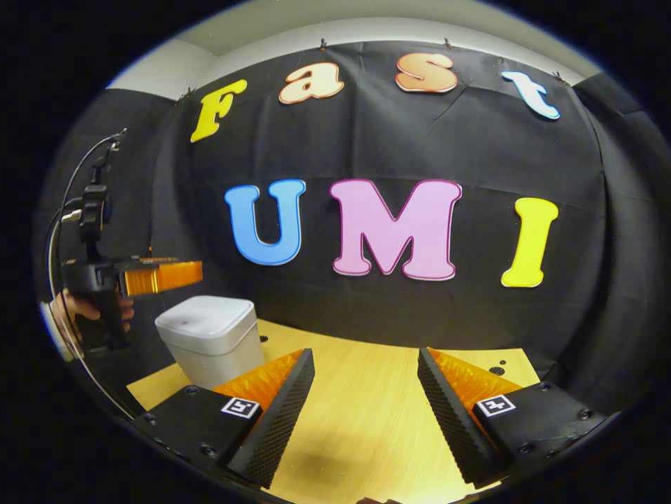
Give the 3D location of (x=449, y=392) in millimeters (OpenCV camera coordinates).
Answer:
(52, 76, 76)

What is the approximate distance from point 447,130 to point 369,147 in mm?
226

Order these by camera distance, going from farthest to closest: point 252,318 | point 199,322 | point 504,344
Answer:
point 504,344 > point 252,318 > point 199,322

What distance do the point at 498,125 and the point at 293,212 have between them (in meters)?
0.682

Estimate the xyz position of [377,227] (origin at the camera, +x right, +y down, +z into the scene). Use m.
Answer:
(0.110, -0.076, 0.586)

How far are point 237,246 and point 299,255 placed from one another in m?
0.262

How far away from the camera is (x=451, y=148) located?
0.470m

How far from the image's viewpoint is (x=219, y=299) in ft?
1.733

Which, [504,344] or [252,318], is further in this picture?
[504,344]

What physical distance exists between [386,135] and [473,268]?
479mm

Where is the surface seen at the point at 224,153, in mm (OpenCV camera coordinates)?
(-431, -422, 699)

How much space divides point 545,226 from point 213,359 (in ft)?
2.919

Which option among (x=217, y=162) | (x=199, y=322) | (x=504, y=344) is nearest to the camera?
(x=199, y=322)

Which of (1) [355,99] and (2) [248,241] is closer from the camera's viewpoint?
(1) [355,99]

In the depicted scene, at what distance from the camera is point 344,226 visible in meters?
0.620

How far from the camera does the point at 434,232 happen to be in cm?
53.6

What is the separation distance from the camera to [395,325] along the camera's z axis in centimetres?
68.0

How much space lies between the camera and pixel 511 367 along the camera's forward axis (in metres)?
0.468

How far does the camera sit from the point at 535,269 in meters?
0.449

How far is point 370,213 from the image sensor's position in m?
0.582

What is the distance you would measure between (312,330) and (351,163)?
69.3cm

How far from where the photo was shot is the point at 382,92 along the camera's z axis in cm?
48.8
